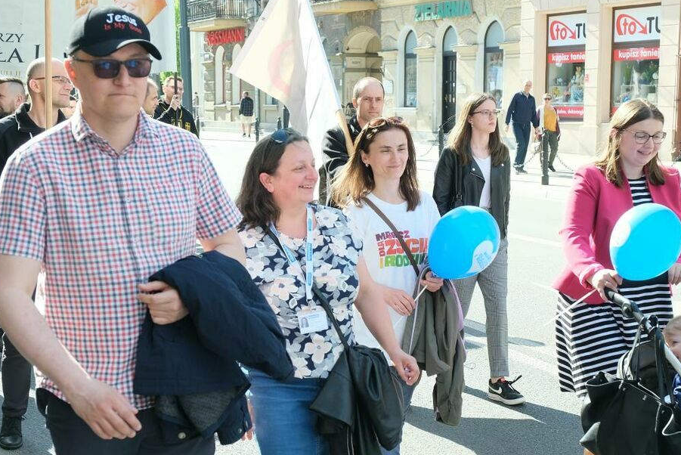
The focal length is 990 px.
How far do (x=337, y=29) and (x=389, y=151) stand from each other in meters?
33.6

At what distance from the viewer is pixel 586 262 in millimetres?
4103

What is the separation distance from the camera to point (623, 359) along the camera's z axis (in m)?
3.72

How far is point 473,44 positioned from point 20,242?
2803 centimetres

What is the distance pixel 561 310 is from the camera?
4.43m

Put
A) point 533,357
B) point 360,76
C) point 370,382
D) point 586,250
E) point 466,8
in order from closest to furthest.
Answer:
point 370,382
point 586,250
point 533,357
point 466,8
point 360,76

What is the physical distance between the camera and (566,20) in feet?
86.0

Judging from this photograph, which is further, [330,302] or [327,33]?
[327,33]

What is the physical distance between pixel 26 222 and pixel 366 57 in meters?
35.4

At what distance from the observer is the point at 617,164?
4.37 m

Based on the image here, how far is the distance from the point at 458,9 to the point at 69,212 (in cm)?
2868

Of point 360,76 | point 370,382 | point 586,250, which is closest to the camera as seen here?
point 370,382

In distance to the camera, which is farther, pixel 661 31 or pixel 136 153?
pixel 661 31

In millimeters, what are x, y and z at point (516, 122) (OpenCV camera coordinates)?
(3927, -2351, 22094)

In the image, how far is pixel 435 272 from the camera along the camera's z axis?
429 centimetres

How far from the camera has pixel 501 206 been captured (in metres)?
5.99

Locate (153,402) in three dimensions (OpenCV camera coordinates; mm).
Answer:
(-511, 479, 2718)

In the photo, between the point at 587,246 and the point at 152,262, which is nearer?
the point at 152,262

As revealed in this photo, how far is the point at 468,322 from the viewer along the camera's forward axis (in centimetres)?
804

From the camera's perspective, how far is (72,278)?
2628mm

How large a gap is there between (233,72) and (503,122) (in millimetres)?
22812

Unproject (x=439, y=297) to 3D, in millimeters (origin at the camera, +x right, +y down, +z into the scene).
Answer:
(446, 315, 4462)

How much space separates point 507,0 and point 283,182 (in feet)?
85.3
